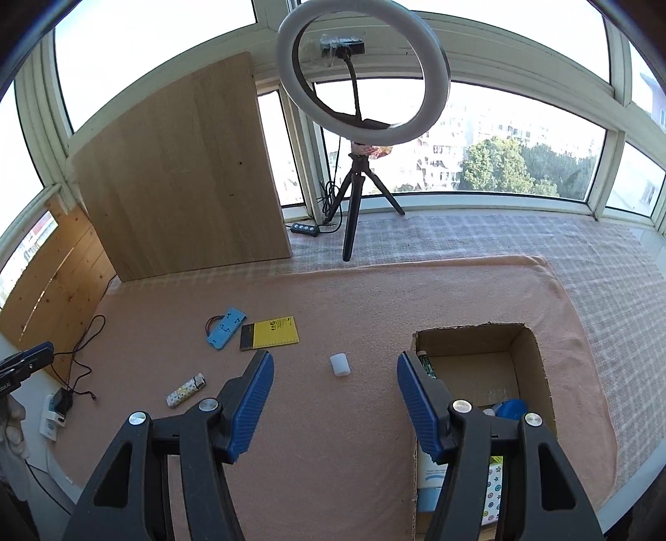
[INFO] camera-to-cardboard box @ (466, 331) distance: 28.6cm.
[INFO] the tripod @ (354, 217) depth (from camera): 44.7cm.
[INFO] foreground pick, the small white cylinder @ (340, 365) vs the surface at (508, 406): The surface at (508, 406).
[INFO] estimated depth of the surface at (255, 142): 36.4cm.
[INFO] depth to the surface at (138, 304): 48.7cm.
[INFO] the surface at (334, 435) or the surface at (279, 142) nearer camera: The surface at (334, 435).
[INFO] point-to-point distance the tripod @ (354, 217)–the small white cylinder @ (340, 365): 25.9cm.
